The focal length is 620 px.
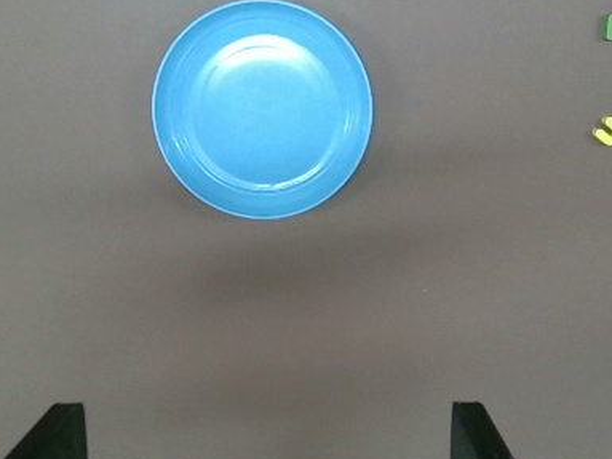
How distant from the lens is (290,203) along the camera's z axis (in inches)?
22.90

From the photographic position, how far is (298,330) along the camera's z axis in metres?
0.639

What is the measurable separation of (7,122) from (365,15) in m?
0.346

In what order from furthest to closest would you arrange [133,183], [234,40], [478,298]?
1. [478,298]
2. [133,183]
3. [234,40]

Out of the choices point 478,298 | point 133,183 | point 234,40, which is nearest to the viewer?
point 234,40

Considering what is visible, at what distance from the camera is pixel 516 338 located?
2.130ft

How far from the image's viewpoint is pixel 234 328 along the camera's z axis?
2.087 ft

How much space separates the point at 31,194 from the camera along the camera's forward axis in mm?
591

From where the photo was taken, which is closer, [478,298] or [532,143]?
[532,143]

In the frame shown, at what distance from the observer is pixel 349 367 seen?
0.652 meters

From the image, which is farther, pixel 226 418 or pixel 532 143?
pixel 226 418

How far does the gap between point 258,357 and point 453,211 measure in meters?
0.246

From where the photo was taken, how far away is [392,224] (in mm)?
610

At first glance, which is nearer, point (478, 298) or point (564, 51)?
point (564, 51)

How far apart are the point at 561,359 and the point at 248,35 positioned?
460mm

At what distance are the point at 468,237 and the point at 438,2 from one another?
22.8cm

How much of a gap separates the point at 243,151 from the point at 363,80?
12.9cm

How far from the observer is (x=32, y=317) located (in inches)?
24.66

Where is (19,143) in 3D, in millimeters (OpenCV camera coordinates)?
(-268, -81, 576)

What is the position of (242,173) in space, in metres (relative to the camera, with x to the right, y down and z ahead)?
(-0.060, -0.053, 0.582)

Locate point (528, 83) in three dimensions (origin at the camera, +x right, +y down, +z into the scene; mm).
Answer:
(210, -138, 574)

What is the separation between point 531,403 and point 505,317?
0.106 metres

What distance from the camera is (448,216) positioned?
0.609 metres
